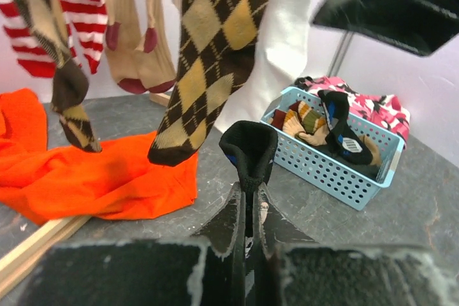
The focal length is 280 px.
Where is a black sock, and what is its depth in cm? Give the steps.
Pixel: (344, 143)
Opposite edges: (326, 90), (355, 164)
Apparent span = sqrt((355 - 326)^2 + (164 - 90)^2) = 79 px
Physical span: about 17.4 cm
Depth = focal length * physical span / apparent span = 280 * 17.4 / 79 = 61.7 cm
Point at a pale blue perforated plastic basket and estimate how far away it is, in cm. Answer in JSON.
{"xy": [322, 171], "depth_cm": 52.6}
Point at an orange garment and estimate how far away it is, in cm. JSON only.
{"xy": [57, 183], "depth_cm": 36.2}
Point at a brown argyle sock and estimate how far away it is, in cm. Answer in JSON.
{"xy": [220, 22], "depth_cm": 25.1}
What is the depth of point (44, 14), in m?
0.193
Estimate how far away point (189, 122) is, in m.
0.308
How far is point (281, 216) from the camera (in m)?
0.096
